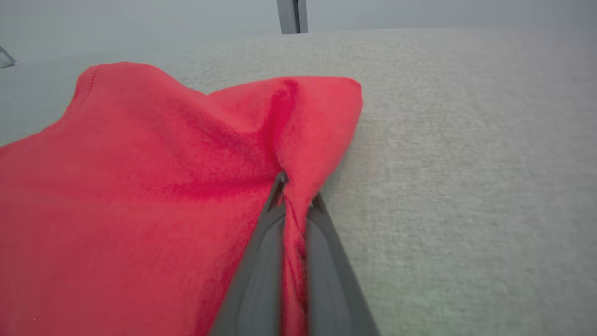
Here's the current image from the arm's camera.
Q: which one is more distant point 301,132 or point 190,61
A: point 190,61
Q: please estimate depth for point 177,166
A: ~4.7 in
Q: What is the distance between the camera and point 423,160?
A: ~4.8 in
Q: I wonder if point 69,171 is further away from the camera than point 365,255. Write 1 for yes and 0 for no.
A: 1
